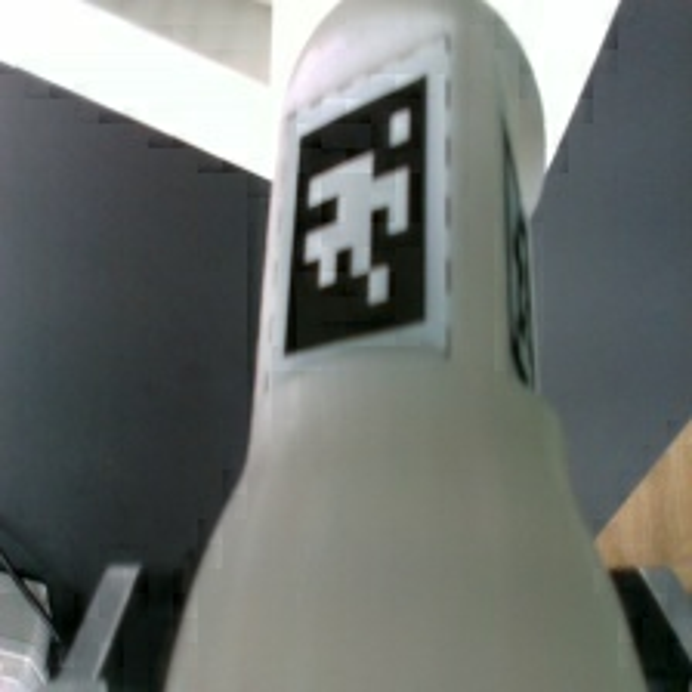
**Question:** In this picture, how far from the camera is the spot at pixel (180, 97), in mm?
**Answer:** 157 millimeters

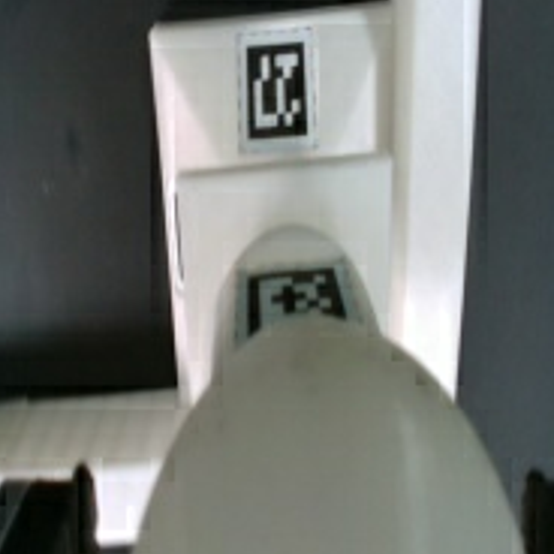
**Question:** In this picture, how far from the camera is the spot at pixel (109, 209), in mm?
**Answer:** 185 millimeters

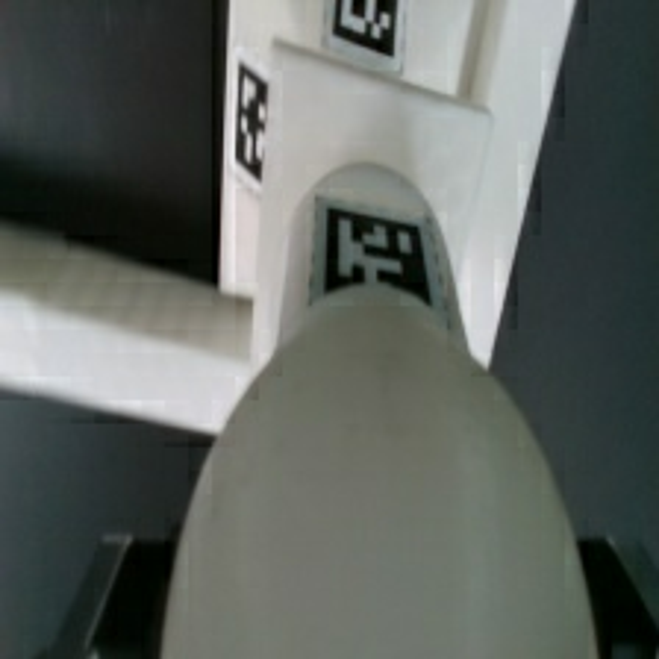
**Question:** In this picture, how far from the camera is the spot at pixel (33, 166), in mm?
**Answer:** 186 millimeters

